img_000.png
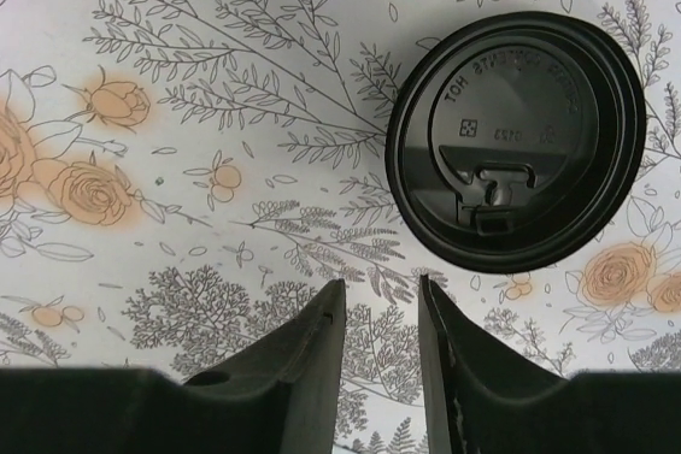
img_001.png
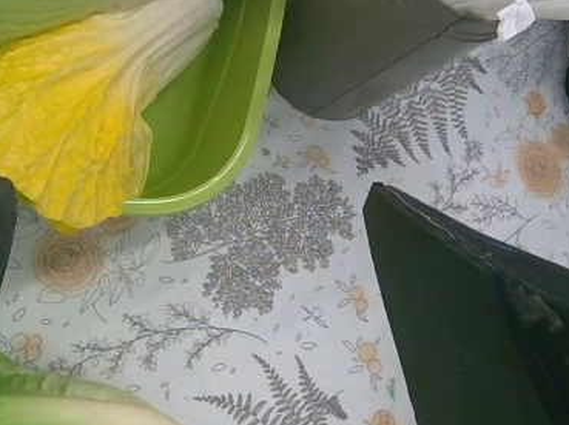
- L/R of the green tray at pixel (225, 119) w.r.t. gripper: right
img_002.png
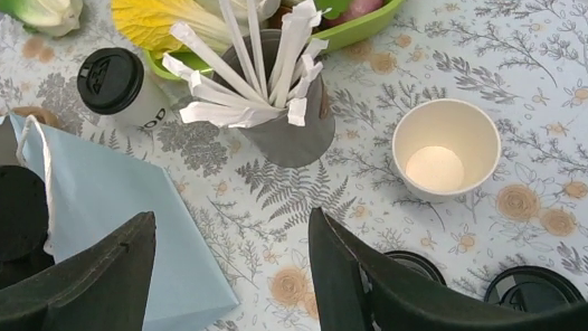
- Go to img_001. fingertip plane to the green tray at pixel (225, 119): 13.9 centimetres
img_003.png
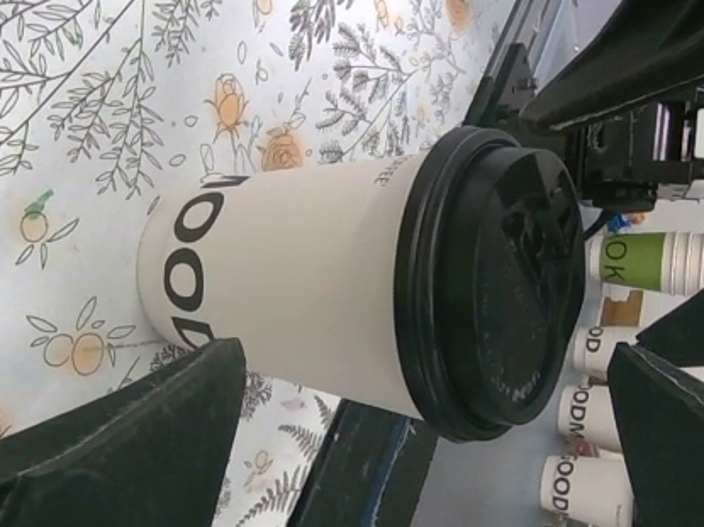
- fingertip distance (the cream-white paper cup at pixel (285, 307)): 5.1 centimetres
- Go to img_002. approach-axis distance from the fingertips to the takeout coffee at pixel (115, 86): 33.6 centimetres
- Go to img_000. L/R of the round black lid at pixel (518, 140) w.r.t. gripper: right
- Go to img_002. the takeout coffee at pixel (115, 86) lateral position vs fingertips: left by 14.8 centimetres
